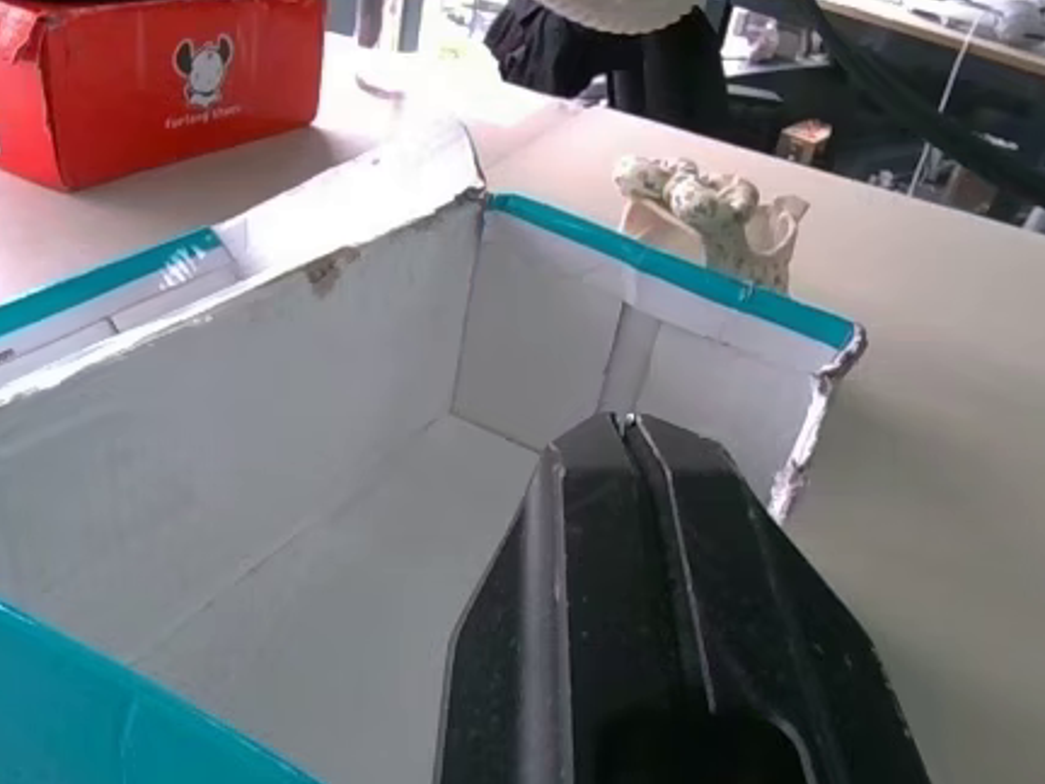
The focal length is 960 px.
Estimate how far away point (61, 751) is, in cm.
13.6
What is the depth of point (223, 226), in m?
0.35
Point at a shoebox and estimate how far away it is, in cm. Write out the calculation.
Position in the image: (68, 95)
Edge pixels: (59, 187), (71, 6)
Size in pixels = √((71 − 59)² + (187 − 6)²) = 181 px
Actual size ≈ 8.2 cm
Distance = focal length × actual size ÷ size in pixels = 960 × 8.2 ÷ 181 = 43.5 cm
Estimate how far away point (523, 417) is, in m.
0.33
